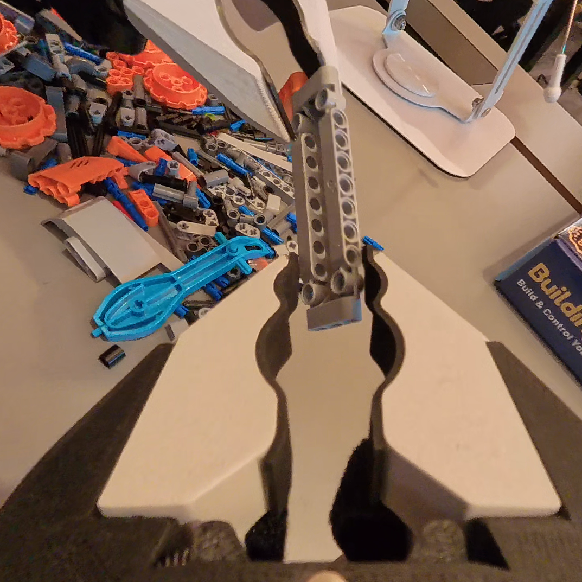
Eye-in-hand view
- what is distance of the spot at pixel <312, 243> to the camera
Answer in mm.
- 143 millimeters.
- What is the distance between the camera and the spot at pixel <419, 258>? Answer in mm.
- 303 millimeters.
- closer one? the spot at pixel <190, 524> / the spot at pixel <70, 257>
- The spot at pixel <190, 524>.
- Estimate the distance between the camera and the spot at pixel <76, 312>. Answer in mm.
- 212 millimeters.
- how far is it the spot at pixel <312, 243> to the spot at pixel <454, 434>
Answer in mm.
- 85 millimeters.
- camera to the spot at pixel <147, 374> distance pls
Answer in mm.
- 88 millimeters.
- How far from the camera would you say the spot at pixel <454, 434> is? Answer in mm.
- 71 millimeters.
